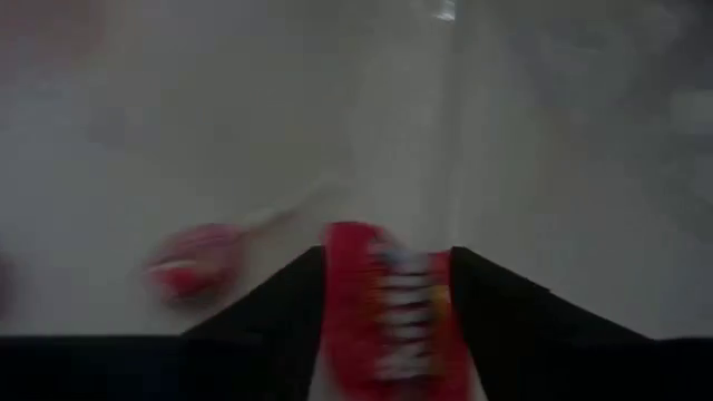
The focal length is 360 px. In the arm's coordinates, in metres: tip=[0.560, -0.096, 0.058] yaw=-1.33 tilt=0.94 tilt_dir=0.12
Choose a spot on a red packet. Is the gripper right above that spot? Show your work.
Red packet: at (389, 312)
Going straight down, the gripper lands at: (383, 283)
Offset right in the picture ≈ 0.002 m
Offset up in the picture ≈ -0.009 m
Picture right, in the arm's axes = (cos(yaw), sin(yaw)) = (cos(-1.33), sin(-1.33)) = (0.238, -0.971)
Picture up, in the arm's axes = (-sin(yaw), cos(yaw)) = (0.971, 0.238)
Move = offset right × picture right + offset up × picture up = 0.002 × (0.238, -0.971) + (-0.009) × (0.971, 0.238) = (-0.008, -0.004) m
Target = tip + move = (0.560, -0.096) + (-0.008, -0.004) = (0.552, -0.100) m
Distance to move = √((-0.008)² + (-0.004)²) = 0.009 m
Lined up (within 0.02 m)? 0.009 < 0.02, so yes
